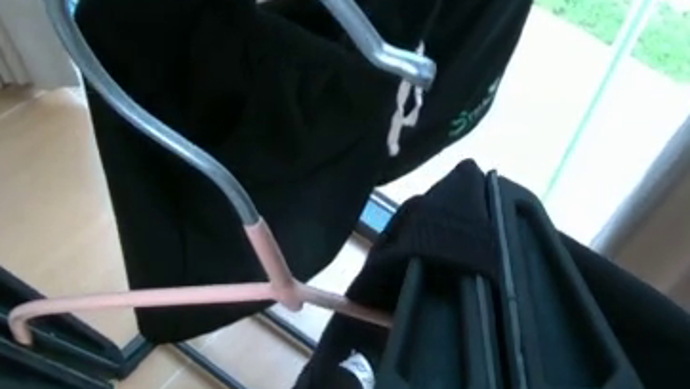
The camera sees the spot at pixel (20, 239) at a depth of 5 feet.
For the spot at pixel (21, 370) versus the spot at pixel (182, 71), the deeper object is the spot at pixel (182, 71).
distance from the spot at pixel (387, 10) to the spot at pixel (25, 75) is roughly 5 feet
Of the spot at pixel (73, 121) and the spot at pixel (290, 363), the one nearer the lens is the spot at pixel (290, 363).
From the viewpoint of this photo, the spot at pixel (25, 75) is 6 feet away.
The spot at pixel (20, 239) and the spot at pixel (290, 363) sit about 2 feet from each other.
